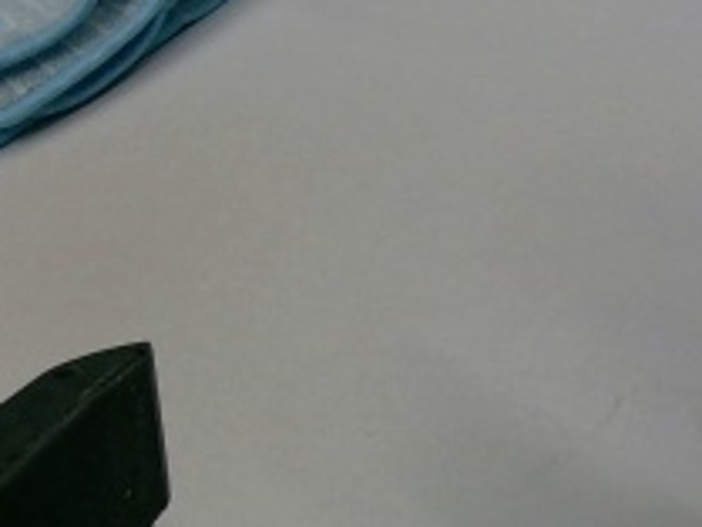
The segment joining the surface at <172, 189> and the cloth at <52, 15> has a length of 119 millimetres.
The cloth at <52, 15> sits 324 millimetres from the camera.
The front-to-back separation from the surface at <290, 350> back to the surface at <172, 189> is 67 millimetres.
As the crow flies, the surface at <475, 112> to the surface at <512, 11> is 58 millimetres.
